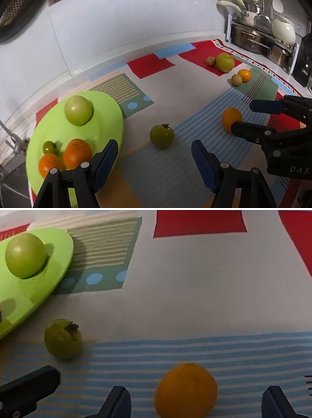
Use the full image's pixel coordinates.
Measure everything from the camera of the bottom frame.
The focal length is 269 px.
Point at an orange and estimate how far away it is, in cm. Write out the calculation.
Pixel: (186, 394)
Edges: (162, 376), (209, 413)
Span in the image = sqrt((209 - 162)**2 + (413 - 376)**2) = 60 px
Real span ~ 3.2 cm
Depth = focal length * real span / span in the image = 269 * 3.2 / 60 = 14.3 cm
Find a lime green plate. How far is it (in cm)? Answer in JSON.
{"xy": [57, 262], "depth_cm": 25.0}
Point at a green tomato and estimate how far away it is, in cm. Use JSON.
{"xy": [62, 339], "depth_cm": 17.0}
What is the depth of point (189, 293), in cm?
22.4
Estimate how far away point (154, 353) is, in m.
0.183
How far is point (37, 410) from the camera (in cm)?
15.4
